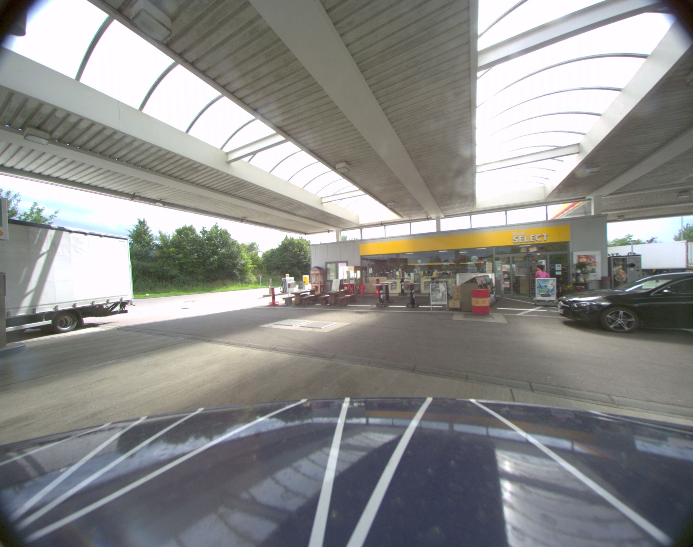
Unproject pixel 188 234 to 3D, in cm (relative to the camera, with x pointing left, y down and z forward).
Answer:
(1936, -507, 2953)

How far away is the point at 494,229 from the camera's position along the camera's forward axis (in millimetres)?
13528

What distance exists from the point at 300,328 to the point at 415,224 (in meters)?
10.9

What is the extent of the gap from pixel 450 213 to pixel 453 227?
1.20 metres

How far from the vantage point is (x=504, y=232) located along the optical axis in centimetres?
1329

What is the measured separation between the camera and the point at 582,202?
12.1 meters

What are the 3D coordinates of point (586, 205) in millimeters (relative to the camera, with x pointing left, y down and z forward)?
(-13037, -3862, 13318)

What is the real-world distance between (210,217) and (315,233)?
8262mm

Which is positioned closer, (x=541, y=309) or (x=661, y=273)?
(x=541, y=309)

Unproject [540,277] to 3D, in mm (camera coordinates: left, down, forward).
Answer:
(-9137, 59, 11562)

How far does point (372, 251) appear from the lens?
1690 centimetres

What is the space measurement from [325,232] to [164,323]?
12.0 metres

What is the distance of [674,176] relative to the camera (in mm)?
9232

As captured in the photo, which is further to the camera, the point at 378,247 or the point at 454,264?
the point at 454,264

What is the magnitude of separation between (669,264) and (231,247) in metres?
51.0

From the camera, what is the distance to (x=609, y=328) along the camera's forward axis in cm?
600

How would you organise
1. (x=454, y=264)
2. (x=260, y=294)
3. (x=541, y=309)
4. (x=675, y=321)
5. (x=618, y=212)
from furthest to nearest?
(x=260, y=294)
(x=454, y=264)
(x=618, y=212)
(x=541, y=309)
(x=675, y=321)

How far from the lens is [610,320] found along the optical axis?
5.91 m

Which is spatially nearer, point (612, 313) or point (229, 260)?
point (612, 313)

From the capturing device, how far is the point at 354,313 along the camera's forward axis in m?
11.2

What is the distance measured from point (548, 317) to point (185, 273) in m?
33.5

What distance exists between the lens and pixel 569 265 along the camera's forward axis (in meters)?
12.1

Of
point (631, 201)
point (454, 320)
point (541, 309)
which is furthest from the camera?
point (631, 201)
